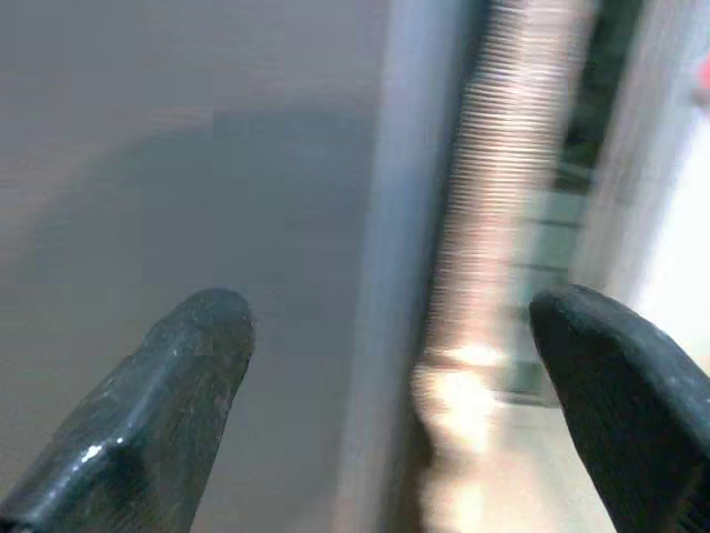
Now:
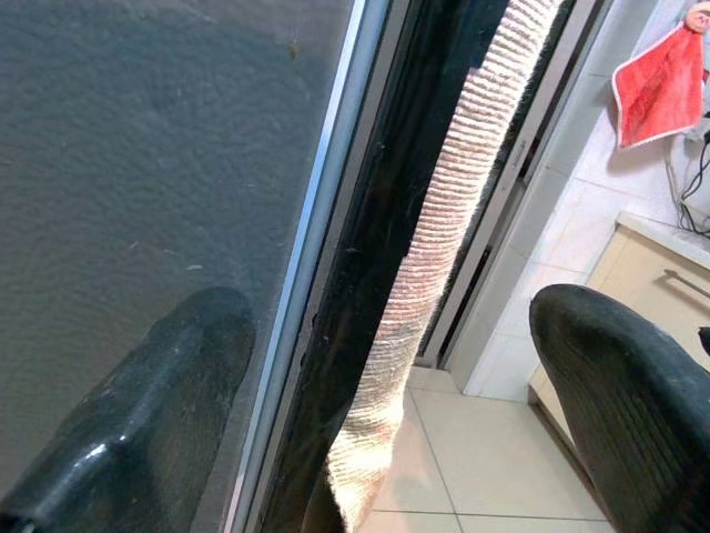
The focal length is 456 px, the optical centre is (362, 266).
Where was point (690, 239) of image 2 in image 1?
out of view
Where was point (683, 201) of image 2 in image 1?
out of view
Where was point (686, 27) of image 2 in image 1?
out of view
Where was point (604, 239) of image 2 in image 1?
out of view
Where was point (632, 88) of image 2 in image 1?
out of view
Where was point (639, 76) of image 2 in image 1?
out of view
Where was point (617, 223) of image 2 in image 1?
out of view
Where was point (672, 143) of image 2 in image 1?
out of view
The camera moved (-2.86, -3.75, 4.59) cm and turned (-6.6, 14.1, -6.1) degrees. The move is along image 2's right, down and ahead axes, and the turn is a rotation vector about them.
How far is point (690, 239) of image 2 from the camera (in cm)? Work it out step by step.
In image 1: out of view, so can't triangulate
Depth ≈ 110.3 cm
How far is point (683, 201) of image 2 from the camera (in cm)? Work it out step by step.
In image 1: out of view, so can't triangulate
Depth ≈ 117.4 cm
